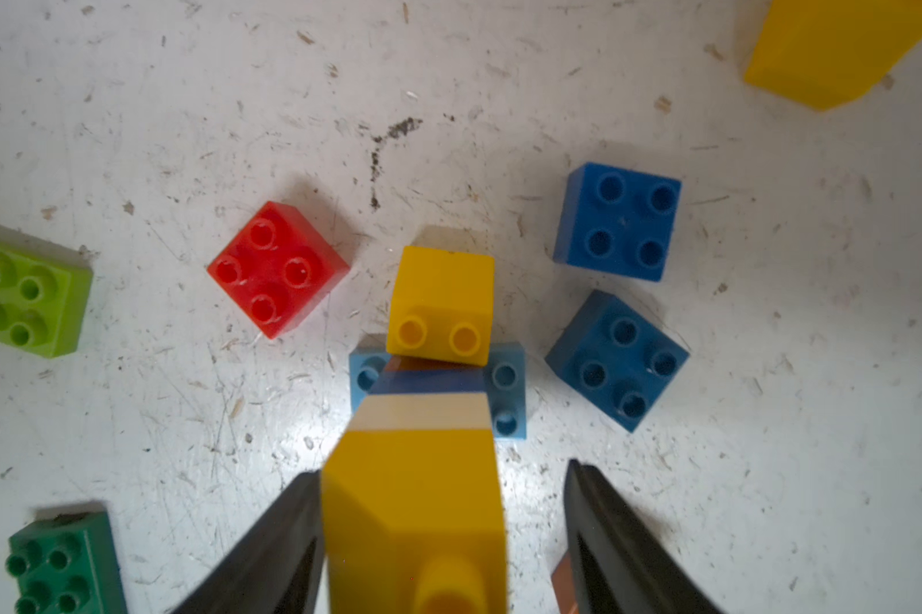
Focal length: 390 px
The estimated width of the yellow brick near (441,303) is 0.032 m.
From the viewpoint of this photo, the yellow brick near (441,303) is 0.123 m away.
